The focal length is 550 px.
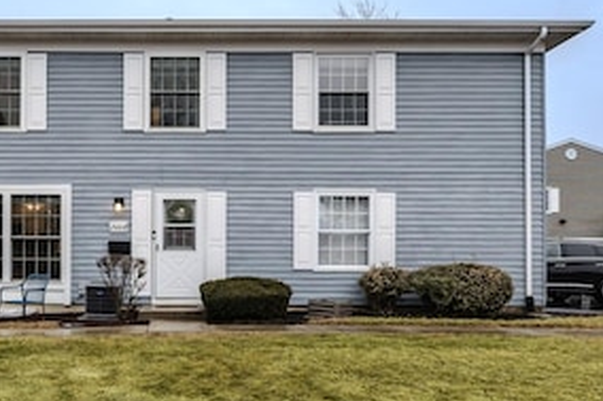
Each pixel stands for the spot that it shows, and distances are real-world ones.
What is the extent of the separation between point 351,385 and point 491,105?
8.19 m

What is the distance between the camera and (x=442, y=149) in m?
11.6

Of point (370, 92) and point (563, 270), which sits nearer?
point (370, 92)

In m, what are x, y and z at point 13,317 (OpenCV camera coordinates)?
(-4.91, 1.98, 8.42)

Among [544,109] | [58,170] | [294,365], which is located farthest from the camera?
[544,109]

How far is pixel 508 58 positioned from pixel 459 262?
4.01m

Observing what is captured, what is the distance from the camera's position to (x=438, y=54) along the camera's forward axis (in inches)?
460

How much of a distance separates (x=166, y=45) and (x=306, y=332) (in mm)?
6155

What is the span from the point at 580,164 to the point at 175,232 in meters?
27.8

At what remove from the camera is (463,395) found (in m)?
4.95

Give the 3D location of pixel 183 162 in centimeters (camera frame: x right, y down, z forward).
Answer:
(-233, -74, 1048)

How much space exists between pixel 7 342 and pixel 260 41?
287 inches

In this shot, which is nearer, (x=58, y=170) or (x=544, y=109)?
(x=58, y=170)

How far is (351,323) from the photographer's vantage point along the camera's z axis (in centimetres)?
913

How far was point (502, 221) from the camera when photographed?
11686 millimetres

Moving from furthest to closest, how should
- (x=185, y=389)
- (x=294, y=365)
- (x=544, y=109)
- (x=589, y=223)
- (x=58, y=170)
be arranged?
1. (x=589, y=223)
2. (x=544, y=109)
3. (x=58, y=170)
4. (x=294, y=365)
5. (x=185, y=389)

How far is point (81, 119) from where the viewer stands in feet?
33.2

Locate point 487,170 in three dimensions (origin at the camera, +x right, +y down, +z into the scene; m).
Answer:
(3.39, -0.50, 11.72)

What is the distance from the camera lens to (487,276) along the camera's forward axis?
1061 cm

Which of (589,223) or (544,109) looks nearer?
(544,109)

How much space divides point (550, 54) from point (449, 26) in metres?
3.07

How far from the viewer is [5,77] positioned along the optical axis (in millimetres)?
9896

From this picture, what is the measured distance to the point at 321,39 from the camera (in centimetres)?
1112
